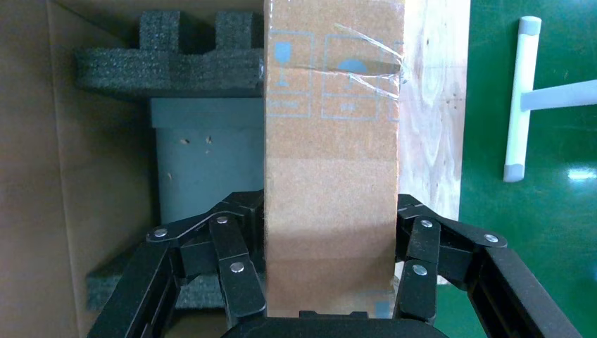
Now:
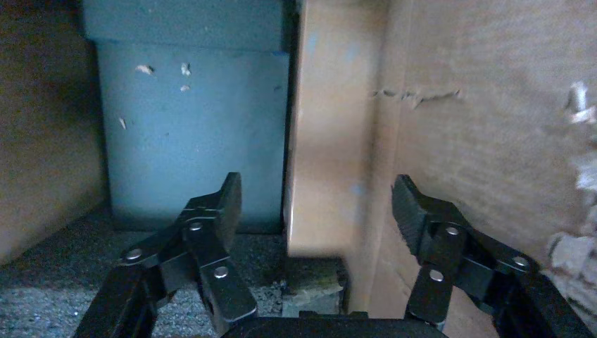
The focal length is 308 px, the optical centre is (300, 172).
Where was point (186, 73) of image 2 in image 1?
[209, 142]
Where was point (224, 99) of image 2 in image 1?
[233, 157]
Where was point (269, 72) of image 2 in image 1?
[261, 138]
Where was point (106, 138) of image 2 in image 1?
[159, 186]
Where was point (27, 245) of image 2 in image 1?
[112, 256]
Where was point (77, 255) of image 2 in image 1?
hidden
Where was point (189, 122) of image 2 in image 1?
[211, 173]
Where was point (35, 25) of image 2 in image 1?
[122, 122]
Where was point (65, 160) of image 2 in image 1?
[132, 202]
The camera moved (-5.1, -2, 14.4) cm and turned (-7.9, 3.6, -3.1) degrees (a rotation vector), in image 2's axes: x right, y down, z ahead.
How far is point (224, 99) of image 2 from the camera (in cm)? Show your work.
In image 1: (233, 157)
Lens distortion: small
Without the rotation = (233, 157) rotated by (7.9, -3.6, 3.1) degrees = (213, 109)
Disparity in x = 213 - 224 = -11 px
Pixels from centre = 213 - 300 = -87 px
Depth = (focal length × move right - pixels from centre × move ahead) / disparity = (308 × (-5.1) - (-87) × 14.4) / (-11) = (-1570.8 - (-1252.8)) / (-11) = -318 / (-11) = 28.9 cm
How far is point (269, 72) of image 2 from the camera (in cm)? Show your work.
In image 1: (261, 138)
Lens distortion: small
Without the rotation = (261, 138) rotated by (7.9, -3.6, 3.1) degrees = (243, 91)
Disparity in x = 243 - 269 = -26 px
Pixels from centre = 243 - 300 = -57 px
Depth = (focal length × move right - pixels from centre × move ahead) / disparity = (308 × (-5.1) - (-57) × 14.4) / (-26) = (-1570.8 - (-820.8)) / (-26) = -750 / (-26) = 28.8 cm
